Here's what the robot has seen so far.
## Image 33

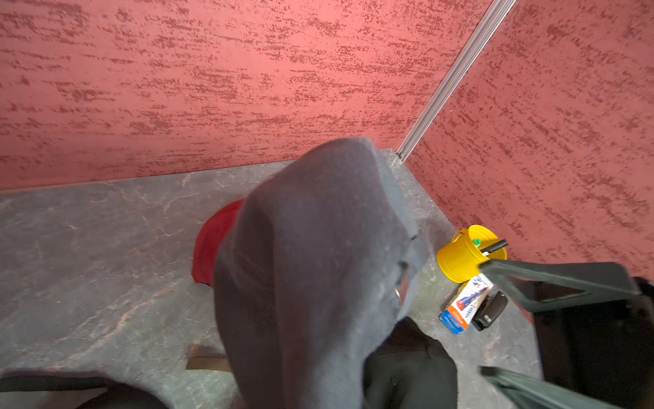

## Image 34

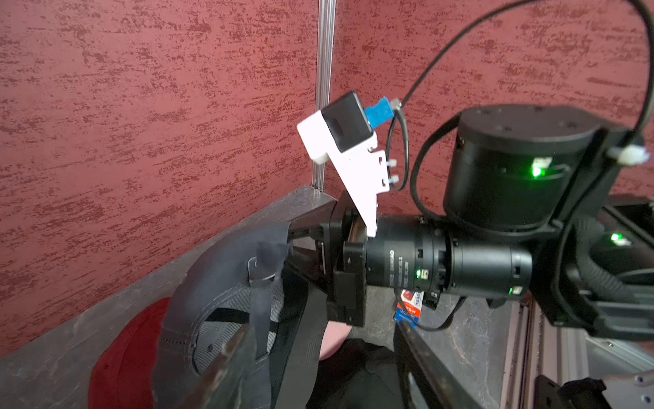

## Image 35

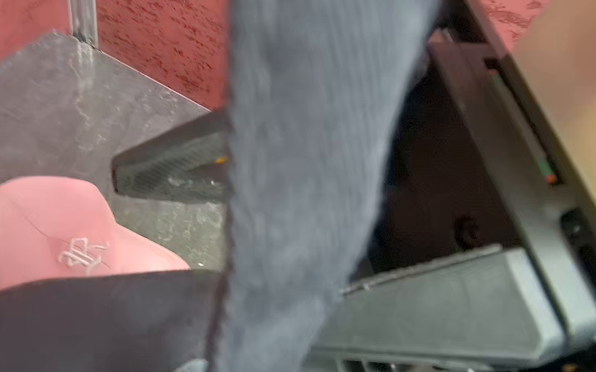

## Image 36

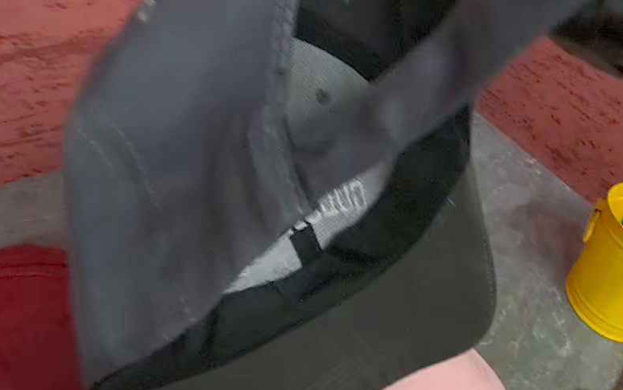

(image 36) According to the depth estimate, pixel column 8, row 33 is 50.4 centimeters from the camera.
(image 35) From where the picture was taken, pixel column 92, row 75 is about 61.0 centimeters away.
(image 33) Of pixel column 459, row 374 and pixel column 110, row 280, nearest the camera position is pixel column 459, row 374.
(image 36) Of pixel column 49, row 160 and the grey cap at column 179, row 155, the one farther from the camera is pixel column 49, row 160.
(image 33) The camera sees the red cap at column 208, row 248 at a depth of 37.1 centimeters.
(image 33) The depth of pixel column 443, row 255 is 59.3 centimeters.
